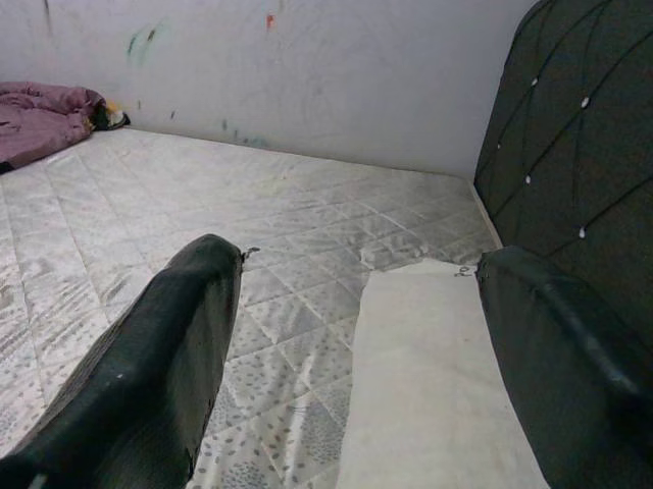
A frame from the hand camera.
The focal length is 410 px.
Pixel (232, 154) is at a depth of 133.4 cm.
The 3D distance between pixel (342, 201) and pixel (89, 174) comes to 67.2 cm.
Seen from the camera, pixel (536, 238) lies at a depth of 81.2 cm.
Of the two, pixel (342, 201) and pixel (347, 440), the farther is pixel (342, 201).
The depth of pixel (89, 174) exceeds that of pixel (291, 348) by 46.5 cm.
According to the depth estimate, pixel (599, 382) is 6.1 cm from the camera.
